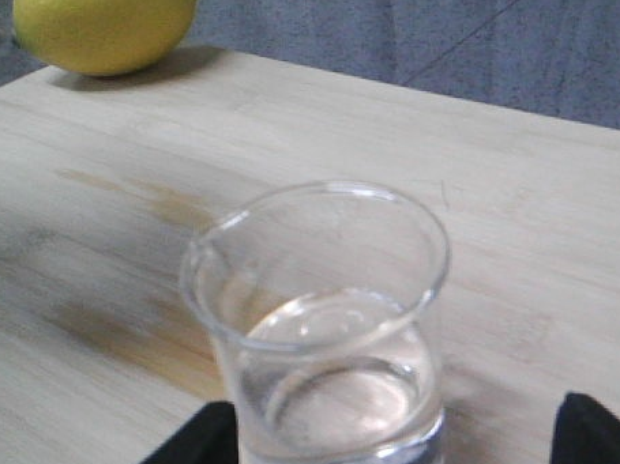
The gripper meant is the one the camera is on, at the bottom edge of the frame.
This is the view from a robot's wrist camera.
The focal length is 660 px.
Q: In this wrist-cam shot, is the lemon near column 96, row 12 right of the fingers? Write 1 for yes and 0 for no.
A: 0
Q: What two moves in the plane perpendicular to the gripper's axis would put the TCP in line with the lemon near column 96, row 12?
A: The gripper should go 0.137 metres left and 0.070 metres up.
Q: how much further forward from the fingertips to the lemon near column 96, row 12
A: Around 0.230 metres to go.
